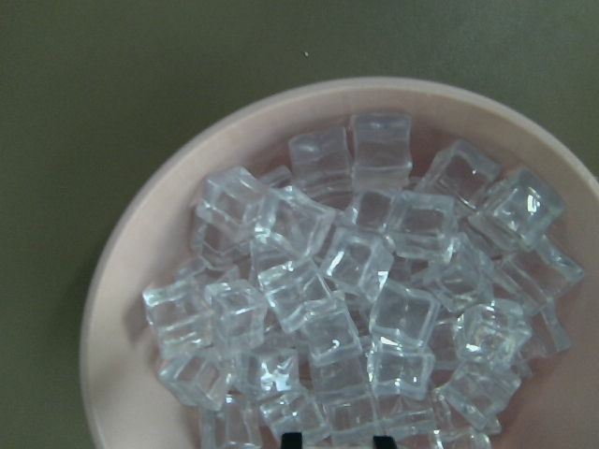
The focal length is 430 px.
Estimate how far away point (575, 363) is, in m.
0.18
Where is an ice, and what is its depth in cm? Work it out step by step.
Position in the image: (381, 135)
Edge pixels: (380, 114), (382, 189)
Size in pixels = sqrt((382 - 380)^2 + (189 - 114)^2) = 75 px
Physical size ≈ 2.9 cm
Depth = focal length * physical size / size in pixels = 430 * 2.9 / 75 = 16.6 cm
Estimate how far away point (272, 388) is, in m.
0.19
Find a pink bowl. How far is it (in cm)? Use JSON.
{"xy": [552, 412], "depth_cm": 18.4}
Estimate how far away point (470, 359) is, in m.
0.18
